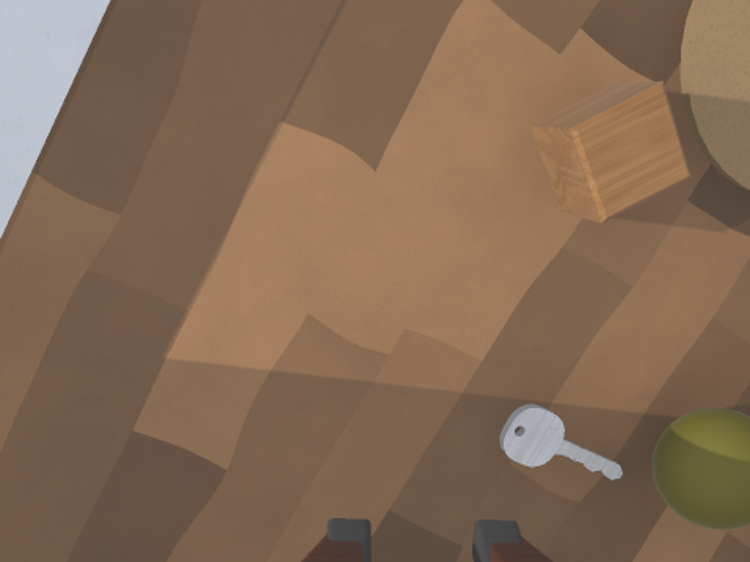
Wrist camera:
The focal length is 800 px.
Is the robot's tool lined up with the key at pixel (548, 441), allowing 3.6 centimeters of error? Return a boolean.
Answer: false
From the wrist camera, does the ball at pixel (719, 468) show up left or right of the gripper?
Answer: right
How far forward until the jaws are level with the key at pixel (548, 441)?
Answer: 14.1 centimeters
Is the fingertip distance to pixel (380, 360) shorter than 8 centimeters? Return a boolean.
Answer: false
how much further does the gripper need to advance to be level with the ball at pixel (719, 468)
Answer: 11.8 centimeters
